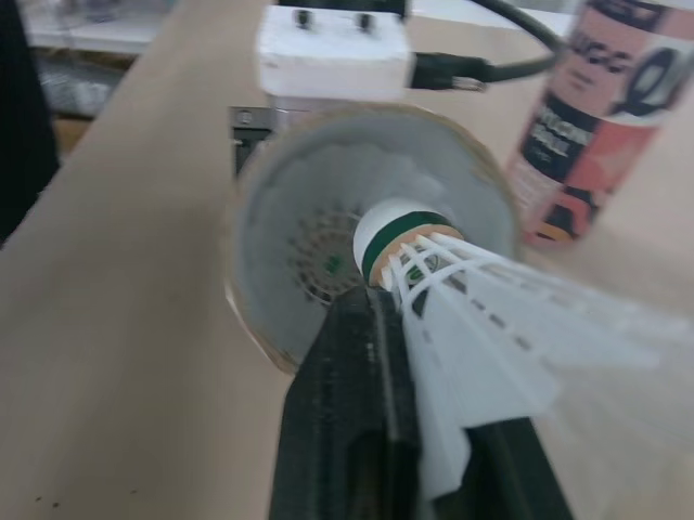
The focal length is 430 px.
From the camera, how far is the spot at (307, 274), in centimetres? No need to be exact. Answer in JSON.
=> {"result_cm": 12}
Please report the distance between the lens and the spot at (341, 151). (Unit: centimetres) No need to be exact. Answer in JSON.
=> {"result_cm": 12}
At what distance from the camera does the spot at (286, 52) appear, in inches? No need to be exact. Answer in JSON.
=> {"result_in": 5}
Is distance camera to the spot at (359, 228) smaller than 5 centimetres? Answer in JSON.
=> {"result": false}
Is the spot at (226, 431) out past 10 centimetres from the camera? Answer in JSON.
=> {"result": true}
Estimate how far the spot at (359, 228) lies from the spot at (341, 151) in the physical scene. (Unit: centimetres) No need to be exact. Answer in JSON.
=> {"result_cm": 2}
